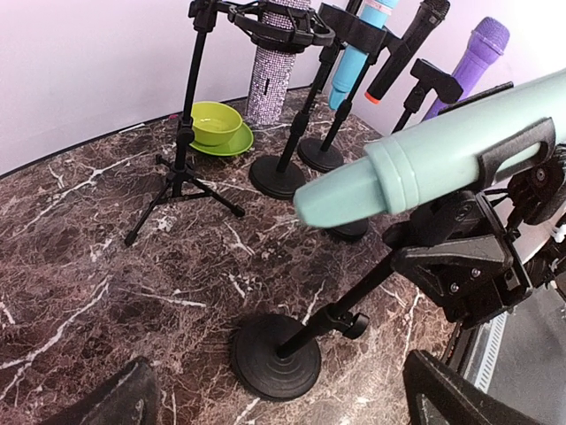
When you look at this photo, can you tell me which of the two, point <470, 291> or point <55, 130>, is positioned farther away from the camera that took it?

point <55, 130>

Let me know the depth of point <38, 210>. Answer in cm. Leave out the unit.

36.9

Is it the case that point <99, 393> lies farther from the camera than point <470, 167>? Answer yes or no.

no

Range to point <222, 276>? Answer in cm. Leave out the unit.

40.8

If I drew a straight line from point <164, 16> to point <99, 393>, how long would it be? Answer in cm. Leave out the unit.

58.4

Point <164, 16> is how far from the camera? Answer in cm. Leave out the unit.

45.0

